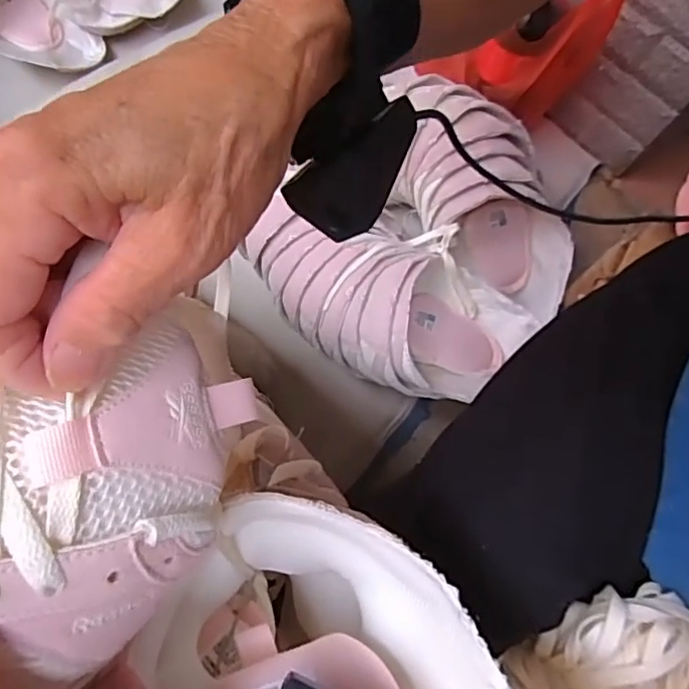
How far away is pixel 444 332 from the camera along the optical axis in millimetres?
655

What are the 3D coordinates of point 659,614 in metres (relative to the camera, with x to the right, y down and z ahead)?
(0.166, 0.141, 0.354)

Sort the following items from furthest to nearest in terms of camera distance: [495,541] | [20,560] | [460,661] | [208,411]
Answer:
1. [495,541]
2. [460,661]
3. [208,411]
4. [20,560]

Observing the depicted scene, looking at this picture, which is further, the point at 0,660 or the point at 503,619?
the point at 503,619

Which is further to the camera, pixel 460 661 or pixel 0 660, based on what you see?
pixel 460 661

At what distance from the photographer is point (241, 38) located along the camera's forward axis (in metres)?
0.148

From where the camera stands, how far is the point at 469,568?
34.3 cm

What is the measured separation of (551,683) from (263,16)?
1.261ft

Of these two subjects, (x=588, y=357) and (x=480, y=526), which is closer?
(x=480, y=526)

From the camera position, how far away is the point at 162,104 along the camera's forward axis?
0.135 metres

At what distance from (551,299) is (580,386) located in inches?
16.06

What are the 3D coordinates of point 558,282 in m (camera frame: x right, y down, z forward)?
(0.258, -0.084, 0.749)

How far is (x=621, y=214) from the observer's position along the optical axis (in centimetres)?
84.6

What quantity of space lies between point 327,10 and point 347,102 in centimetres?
4.1

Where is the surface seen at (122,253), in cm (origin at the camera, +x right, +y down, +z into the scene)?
(-5.9, -2.5, 14.6)

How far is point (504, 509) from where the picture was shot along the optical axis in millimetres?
349

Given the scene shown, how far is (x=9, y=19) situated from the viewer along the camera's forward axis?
75.3cm

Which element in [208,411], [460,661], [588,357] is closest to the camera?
[208,411]

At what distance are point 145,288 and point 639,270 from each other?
38.7 cm

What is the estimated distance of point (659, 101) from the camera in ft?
2.380

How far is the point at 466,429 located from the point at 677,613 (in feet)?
0.466

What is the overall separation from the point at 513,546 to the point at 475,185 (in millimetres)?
430

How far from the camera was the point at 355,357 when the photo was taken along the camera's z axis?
2.071 feet
